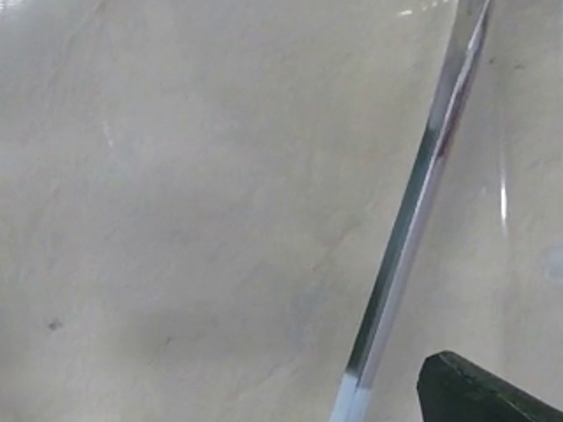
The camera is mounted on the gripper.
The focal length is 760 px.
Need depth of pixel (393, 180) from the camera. I'd say 207 mm.
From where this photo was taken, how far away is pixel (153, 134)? It's 205 mm away.
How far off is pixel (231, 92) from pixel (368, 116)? About 37 mm, straight-line.
